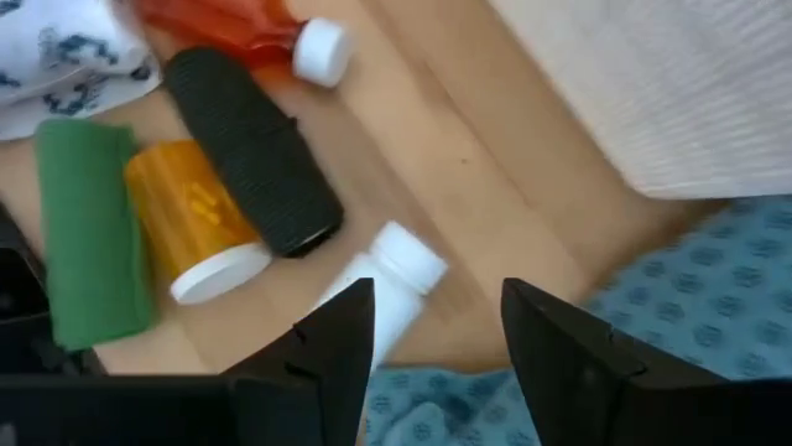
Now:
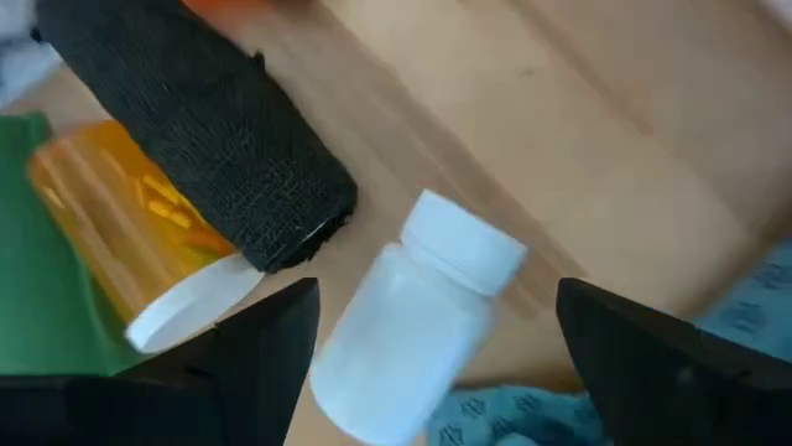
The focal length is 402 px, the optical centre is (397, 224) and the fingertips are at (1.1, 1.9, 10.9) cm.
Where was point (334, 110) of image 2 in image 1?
[335, 161]
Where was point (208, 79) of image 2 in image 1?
[265, 130]
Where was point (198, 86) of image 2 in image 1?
[258, 133]
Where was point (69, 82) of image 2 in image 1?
[150, 108]
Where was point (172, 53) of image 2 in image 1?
[244, 110]
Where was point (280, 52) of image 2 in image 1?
[306, 119]
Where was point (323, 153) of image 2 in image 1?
[326, 186]
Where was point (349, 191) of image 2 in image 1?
[339, 213]
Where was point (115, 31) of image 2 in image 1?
[215, 92]
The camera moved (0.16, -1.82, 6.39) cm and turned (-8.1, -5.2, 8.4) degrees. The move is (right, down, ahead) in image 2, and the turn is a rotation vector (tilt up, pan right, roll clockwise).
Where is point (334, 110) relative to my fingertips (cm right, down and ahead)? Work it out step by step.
Match in image 1: (335, 161)
Lens distortion: small
Corrected for the turn = (335, 161) rotated by (8.1, 5.2, -8.4) degrees = (358, 110)
Disparity in x = 358 - 334 = 24 px
Pixels from centre = 358 - 397 = -39 px
Depth = (focal length · move right - pixels from centre · move ahead) / disparity = (402 · 0.16 - (-39) · 6.39) / 24 = (64.32 - (-249.21)) / 24 = 313.53 / 24 = 13.1 cm
Right of the camera = (x - centre x) · depth / focal length = (334 - 397) · 13.1 / 402 = -2.1 cm
Down from the camera = (y - centre y) · depth / focal length = (110 - 224) · 13.1 / 402 = -3.7 cm
From the fingertips = (right, down, depth) - fingertips = (-2.1, -3.7, 13.1) - (1.1, 1.9, 10.9) = (-3.2, -5.6, 2.2) cm
Between the fingers? no
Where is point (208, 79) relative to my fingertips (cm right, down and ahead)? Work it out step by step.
Match in image 1: (265, 130)
Lens distortion: small
Corrected for the turn = (265, 130) rotated by (8.1, 5.2, -8.4) degrees = (283, 90)
Disparity in x = 283 - 208 = 75 px
Pixels from centre = 283 - 397 = -114 px
Depth = (focal length · move right - pixels from centre · move ahead) / disparity = (402 · 0.16 - (-114) · 6.39) / 75 = (64.32 - (-728.46)) / 75 = 792.78 / 75 = 10.6 cm
Right of the camera = (x - centre x) · depth / focal length = (208 - 397) · 10.6 / 402 = -5.0 cm
Down from the camera = (y - centre y) · depth / focal length = (79 - 224) · 10.6 / 402 = -3.8 cm
From the fingertips = (right, down, depth) - fingertips = (-5.0, -3.8, 10.6) - (1.1, 1.9, 10.9) = (-6.1, -5.7, -0.3) cm
Between the fingers? no
